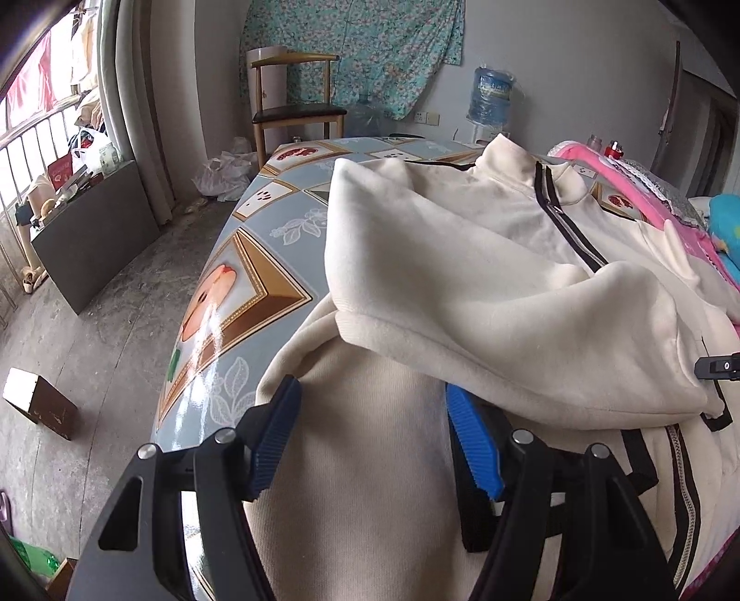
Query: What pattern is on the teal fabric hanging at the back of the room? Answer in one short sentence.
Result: It has a floral pattern.
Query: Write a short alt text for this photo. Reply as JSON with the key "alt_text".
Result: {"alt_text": "A cream jacket with dark trim lies partly folded on a table in a home, with gripper fingers in the foreground."}
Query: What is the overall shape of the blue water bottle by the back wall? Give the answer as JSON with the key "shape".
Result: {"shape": "cylindrical"}
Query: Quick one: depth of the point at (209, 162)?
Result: 113.3 cm
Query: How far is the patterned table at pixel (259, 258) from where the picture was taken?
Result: 19.7 cm
